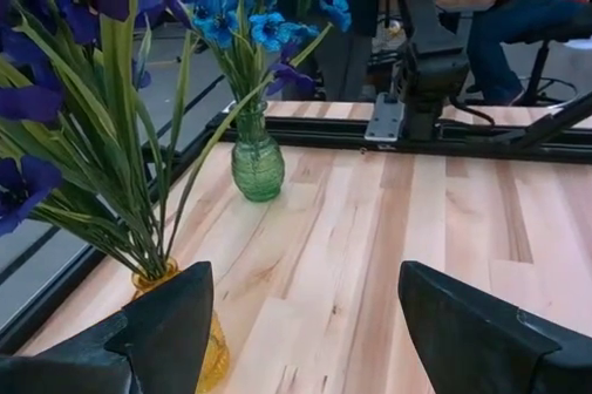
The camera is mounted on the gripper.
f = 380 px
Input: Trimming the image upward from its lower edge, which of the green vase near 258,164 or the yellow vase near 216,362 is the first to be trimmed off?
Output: the yellow vase
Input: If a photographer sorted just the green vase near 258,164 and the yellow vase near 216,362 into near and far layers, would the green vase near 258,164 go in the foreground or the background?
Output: the background
